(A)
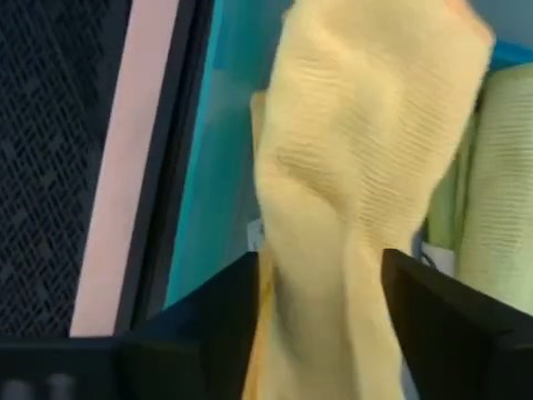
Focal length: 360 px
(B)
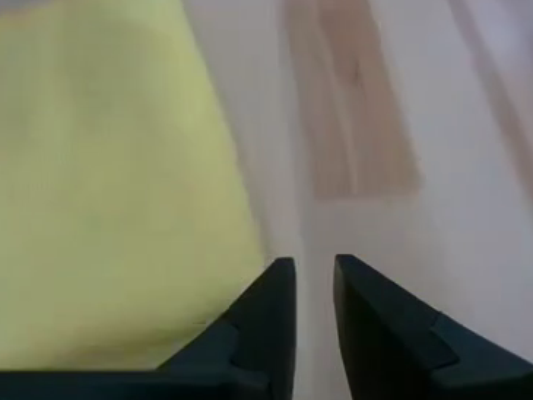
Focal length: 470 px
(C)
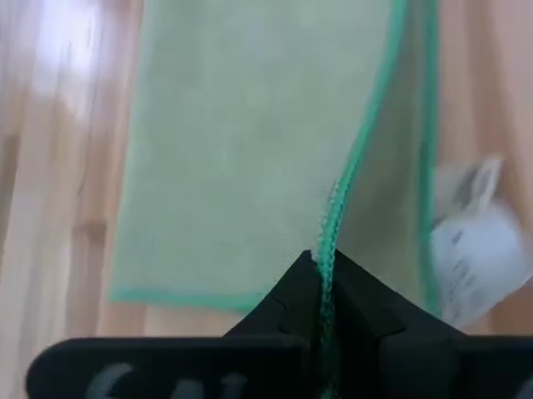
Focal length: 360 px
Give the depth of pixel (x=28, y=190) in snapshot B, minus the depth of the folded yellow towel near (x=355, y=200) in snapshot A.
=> 0.046 m
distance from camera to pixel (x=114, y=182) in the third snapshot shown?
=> Around 0.254 m
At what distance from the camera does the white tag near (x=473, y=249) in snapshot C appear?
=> Around 0.130 m
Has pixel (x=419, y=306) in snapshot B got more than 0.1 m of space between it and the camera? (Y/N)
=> N
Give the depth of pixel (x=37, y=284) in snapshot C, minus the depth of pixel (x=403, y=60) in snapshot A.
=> 0.171 m
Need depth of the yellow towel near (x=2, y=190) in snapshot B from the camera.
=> Around 0.161 m
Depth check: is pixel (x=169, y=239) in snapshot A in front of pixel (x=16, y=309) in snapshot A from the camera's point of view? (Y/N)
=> Y
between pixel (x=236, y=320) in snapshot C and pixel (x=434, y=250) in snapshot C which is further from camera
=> Pixel (x=236, y=320) in snapshot C
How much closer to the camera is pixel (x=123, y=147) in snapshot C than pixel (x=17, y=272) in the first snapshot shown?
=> 0.184 m
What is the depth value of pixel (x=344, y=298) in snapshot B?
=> Around 0.094 m
